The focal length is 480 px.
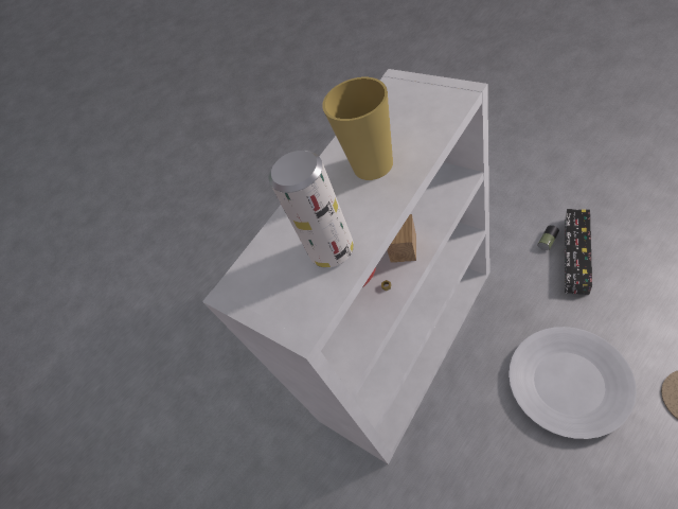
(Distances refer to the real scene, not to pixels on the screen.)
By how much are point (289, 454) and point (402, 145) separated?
617mm

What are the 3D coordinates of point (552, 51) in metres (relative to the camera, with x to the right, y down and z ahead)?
(0.611, -0.580, 1.369)

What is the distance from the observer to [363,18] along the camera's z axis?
173.6 cm

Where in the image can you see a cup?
(363, 130)

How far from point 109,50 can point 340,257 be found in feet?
6.946

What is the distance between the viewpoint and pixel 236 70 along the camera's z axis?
175.5 cm

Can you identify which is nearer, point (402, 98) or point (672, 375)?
point (402, 98)

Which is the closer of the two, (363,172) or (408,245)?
(363,172)

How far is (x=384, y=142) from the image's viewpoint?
1.815 feet

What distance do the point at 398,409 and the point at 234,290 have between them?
1.547 feet

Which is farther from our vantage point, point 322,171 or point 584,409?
point 584,409

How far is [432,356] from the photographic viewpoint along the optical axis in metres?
0.924

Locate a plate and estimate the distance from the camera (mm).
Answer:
(572, 383), 845 mm

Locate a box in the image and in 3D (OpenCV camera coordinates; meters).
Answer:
(577, 251), at (0.474, -0.005, 0.950)

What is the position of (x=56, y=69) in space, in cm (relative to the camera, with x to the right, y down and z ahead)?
(-127.5, -83.5, 216.3)

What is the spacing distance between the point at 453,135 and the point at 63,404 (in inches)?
41.37

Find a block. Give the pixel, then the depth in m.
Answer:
(404,243), 0.663 m

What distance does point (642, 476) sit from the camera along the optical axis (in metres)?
0.745

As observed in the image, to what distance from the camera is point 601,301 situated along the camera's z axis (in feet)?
3.017

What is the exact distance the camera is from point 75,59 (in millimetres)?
2169

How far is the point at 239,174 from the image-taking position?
1412 mm
